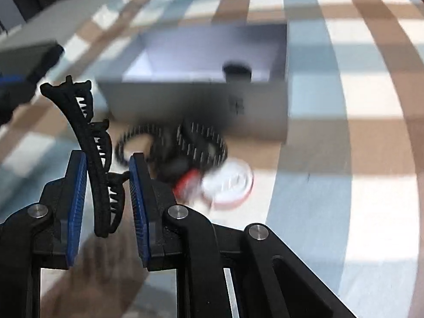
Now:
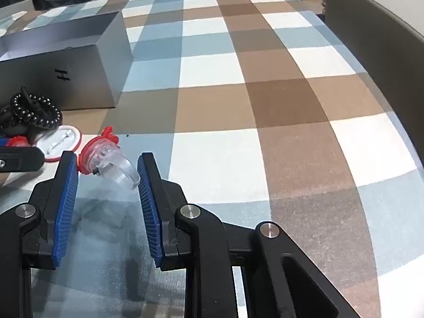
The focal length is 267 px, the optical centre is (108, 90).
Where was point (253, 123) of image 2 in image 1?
[413, 170]
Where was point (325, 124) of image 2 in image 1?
out of view
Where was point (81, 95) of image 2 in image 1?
[255, 125]
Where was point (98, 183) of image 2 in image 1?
hidden
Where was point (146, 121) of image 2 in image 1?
[323, 161]
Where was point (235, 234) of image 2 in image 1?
on the gripper
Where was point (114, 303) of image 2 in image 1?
out of view
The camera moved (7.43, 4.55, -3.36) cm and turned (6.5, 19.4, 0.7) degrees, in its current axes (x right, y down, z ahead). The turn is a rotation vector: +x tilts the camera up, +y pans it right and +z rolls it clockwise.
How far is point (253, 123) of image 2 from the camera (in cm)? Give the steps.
In image 1: (413, 170)
Lens distortion: too large to triangulate
Depth ~ 18.0 cm
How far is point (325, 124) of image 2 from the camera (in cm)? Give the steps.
In image 1: out of view, so can't triangulate
Depth ~ 15.1 cm
